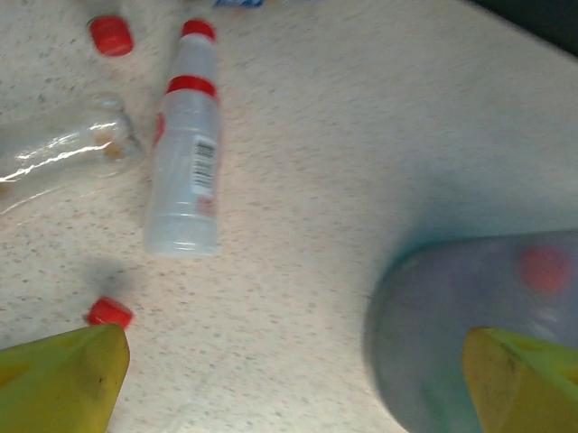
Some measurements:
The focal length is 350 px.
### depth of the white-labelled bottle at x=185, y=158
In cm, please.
I'd estimate 26 centimeters.

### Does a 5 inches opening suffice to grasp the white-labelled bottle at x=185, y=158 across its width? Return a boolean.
True

